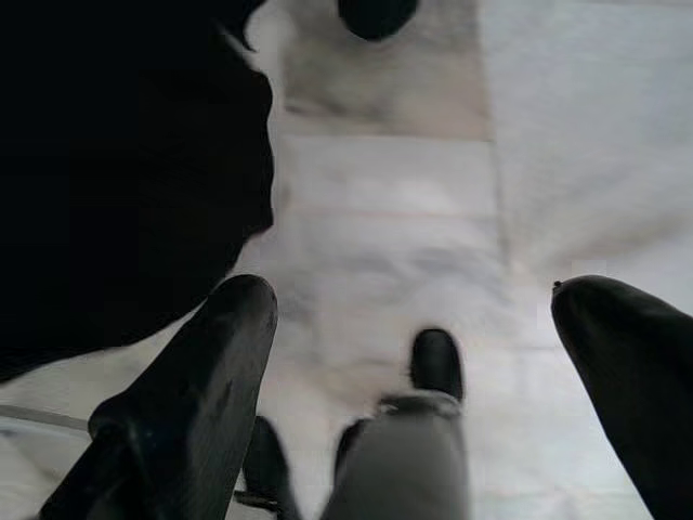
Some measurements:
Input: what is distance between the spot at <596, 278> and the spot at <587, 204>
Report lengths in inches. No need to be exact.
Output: approx. 22 in
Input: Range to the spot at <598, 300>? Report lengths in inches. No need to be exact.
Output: approx. 3 in
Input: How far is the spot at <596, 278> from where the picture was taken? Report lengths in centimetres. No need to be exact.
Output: approx. 9 cm
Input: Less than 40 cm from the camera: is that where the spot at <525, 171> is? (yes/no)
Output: no
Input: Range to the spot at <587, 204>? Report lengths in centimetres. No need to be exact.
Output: approx. 58 cm
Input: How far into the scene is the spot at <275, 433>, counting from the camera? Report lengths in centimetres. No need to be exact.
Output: approx. 63 cm
